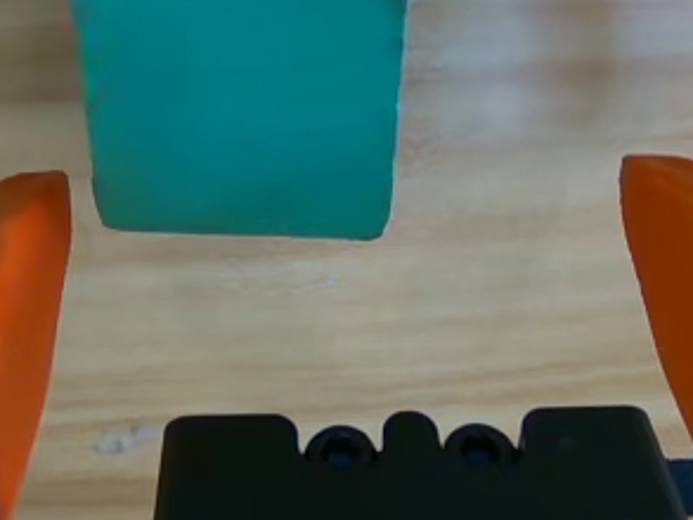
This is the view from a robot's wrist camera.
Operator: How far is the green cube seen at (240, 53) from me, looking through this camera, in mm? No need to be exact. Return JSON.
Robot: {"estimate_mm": 112}
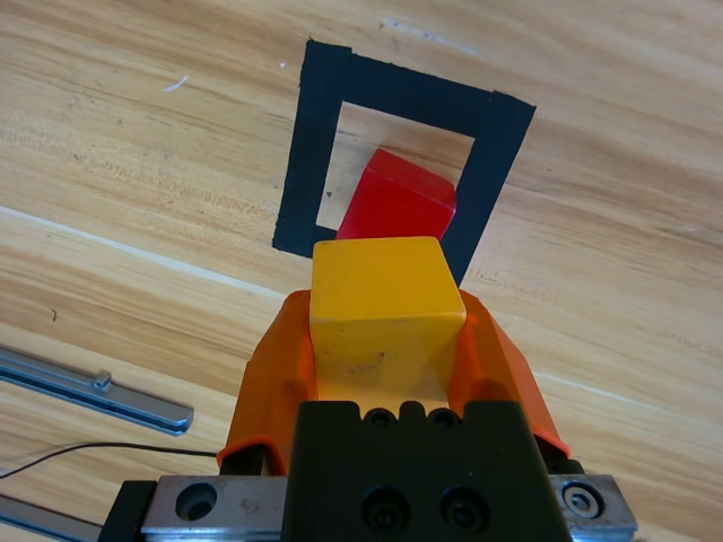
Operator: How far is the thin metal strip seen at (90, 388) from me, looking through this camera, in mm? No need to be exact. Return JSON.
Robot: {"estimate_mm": 302}
